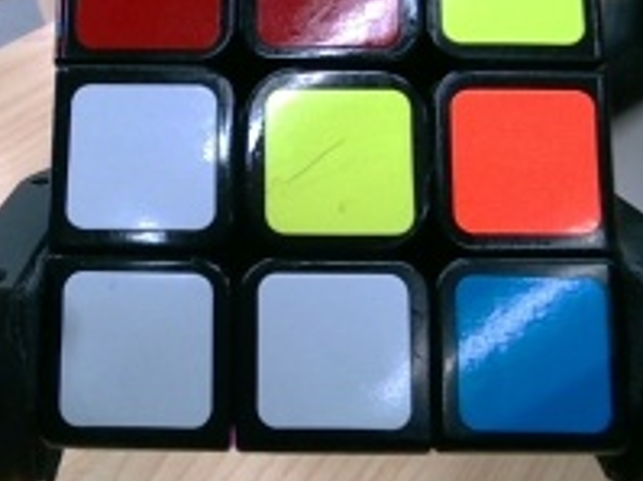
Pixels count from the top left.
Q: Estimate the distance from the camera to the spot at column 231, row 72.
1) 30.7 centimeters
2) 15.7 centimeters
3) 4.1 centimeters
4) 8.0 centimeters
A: 4) 8.0 centimeters
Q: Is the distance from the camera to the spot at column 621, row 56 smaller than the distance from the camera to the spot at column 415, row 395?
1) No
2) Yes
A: 1) No
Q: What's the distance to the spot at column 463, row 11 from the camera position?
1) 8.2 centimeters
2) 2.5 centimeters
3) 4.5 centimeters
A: 1) 8.2 centimeters
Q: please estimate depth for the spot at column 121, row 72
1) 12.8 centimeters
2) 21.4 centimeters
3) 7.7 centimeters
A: 3) 7.7 centimeters
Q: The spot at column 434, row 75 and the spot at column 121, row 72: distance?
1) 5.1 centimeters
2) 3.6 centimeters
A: 2) 3.6 centimeters
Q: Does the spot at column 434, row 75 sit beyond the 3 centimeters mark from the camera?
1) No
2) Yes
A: 2) Yes
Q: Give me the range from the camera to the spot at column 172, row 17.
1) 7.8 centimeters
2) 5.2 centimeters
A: 1) 7.8 centimeters
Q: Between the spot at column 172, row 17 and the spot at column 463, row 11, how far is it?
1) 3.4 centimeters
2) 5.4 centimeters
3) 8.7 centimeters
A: 1) 3.4 centimeters
